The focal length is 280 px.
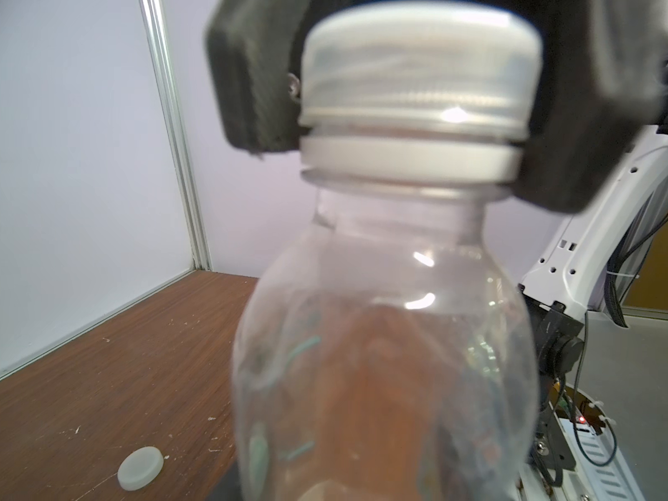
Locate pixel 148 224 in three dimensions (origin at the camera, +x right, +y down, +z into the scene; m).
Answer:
(-0.419, -0.052, 0.669)

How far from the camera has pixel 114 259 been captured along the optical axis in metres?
0.605

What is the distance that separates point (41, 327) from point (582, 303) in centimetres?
80.7

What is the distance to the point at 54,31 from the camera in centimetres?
49.3

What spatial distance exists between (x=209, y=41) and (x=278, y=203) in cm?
64.6

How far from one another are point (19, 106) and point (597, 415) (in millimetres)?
923

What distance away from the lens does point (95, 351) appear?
495 millimetres

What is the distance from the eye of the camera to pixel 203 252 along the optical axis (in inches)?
30.97

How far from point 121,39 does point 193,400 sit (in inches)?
24.91

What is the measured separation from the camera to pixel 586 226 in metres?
0.287

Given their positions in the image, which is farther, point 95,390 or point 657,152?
point 95,390

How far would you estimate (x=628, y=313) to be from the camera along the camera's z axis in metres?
0.538

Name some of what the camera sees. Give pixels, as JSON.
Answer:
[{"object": "bottle", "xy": [380, 347]}, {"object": "cap", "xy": [416, 78]}]

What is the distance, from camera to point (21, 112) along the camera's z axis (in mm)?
465

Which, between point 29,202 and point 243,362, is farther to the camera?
point 29,202

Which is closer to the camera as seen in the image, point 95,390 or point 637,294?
point 95,390

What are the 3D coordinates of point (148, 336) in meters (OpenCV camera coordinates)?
(-0.341, 0.151, 0.528)

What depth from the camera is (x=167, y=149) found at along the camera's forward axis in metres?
0.691
